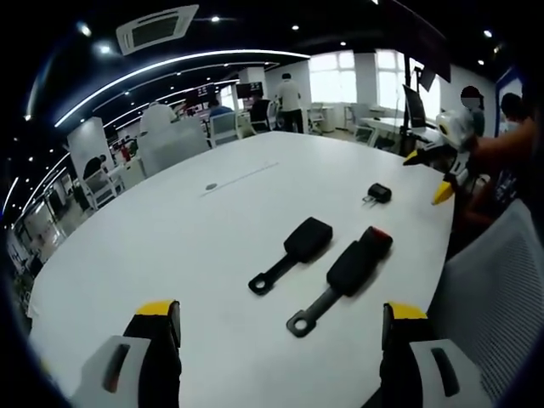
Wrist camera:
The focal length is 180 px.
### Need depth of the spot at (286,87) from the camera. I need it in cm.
263.6cm.

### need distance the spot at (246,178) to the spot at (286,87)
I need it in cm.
303.6cm.

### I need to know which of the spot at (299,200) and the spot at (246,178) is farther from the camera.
The spot at (246,178).

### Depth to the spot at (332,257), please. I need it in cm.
27.7cm.

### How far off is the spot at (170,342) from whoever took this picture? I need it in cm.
5.9cm.

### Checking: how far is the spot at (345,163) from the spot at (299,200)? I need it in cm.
28.3cm.

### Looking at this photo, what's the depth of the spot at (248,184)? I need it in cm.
51.3cm.

